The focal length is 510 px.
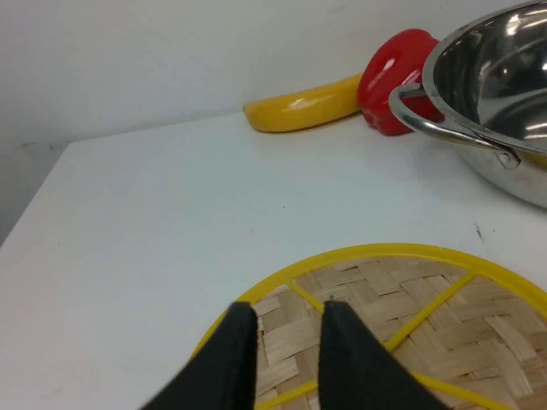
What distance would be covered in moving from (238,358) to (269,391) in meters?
0.178

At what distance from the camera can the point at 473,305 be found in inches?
10.89

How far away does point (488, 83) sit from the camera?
1.470ft

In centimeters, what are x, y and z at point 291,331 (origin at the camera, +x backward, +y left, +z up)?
(-28.2, -1.0, -7.0)

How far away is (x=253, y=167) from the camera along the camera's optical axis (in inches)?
18.24

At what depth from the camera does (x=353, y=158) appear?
1.459ft

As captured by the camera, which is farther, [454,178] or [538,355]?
[454,178]

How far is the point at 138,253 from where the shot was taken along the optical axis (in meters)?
0.397

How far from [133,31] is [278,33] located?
13.8 centimetres

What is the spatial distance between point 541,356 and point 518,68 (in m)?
0.296

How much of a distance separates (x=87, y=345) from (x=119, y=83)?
0.293 m

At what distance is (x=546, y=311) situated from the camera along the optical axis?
27.2 centimetres

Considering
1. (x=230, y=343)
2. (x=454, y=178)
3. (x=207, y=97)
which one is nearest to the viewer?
(x=230, y=343)

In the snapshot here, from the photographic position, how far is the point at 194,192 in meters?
0.450

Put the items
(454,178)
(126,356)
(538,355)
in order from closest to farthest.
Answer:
(538,355)
(126,356)
(454,178)

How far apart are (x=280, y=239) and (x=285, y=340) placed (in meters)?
0.110

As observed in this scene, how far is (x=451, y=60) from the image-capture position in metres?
0.410

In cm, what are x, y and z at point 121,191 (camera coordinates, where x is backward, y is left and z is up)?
(-47.4, 13.9, 1.2)

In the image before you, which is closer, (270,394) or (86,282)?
(270,394)

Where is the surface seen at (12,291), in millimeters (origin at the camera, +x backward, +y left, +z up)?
(-389, 196, -65)

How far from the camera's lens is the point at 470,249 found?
0.331 metres

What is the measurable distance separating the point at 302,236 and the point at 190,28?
0.247 m

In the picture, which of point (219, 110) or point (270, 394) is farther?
point (219, 110)
